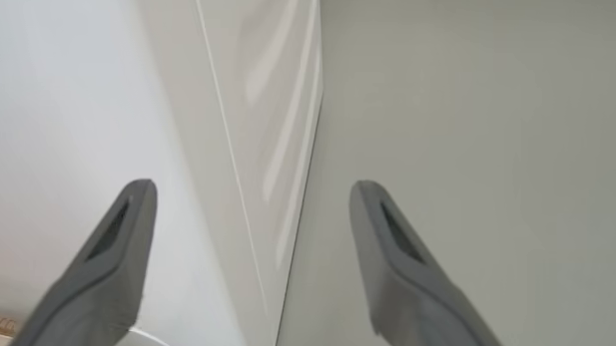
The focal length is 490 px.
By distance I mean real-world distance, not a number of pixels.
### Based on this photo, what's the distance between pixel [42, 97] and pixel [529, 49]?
0.690 m

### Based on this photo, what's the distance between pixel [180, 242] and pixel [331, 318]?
0.264 m

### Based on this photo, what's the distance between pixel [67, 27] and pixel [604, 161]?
0.585 m

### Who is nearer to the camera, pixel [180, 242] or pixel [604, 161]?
Pixel [180, 242]

